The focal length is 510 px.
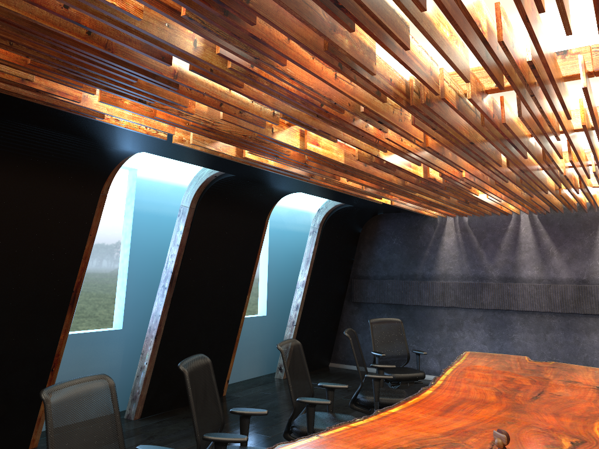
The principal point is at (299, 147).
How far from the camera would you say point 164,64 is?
2.91 metres

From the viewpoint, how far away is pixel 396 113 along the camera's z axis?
3.79 meters

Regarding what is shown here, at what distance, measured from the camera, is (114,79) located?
295 cm

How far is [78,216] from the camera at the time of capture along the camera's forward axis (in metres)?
5.39

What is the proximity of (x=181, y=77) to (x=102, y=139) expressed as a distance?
220 cm

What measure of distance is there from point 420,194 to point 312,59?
4.90 meters

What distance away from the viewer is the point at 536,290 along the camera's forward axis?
8706mm

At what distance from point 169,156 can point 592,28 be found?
4.04 metres

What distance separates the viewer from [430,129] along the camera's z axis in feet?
13.1

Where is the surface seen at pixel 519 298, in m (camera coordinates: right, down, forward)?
(3.78, 2.60, 8.83)

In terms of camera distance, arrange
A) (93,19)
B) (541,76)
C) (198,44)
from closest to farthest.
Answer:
(93,19), (198,44), (541,76)

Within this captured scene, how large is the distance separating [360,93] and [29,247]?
3726 mm

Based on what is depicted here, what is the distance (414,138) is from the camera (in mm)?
4112

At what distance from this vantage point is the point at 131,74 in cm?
289

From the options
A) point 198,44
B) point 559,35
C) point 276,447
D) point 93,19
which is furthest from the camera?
point 559,35

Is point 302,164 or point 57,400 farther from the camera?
point 302,164

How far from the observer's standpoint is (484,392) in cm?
467

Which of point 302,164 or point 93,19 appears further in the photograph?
point 302,164

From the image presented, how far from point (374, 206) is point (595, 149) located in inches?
193

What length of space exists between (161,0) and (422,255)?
28.6 ft

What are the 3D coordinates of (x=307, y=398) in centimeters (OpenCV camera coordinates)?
(7, 213, 435)

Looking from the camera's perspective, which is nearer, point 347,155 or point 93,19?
point 93,19

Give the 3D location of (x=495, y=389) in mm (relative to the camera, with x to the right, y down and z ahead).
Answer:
(1838, 2268, 4804)
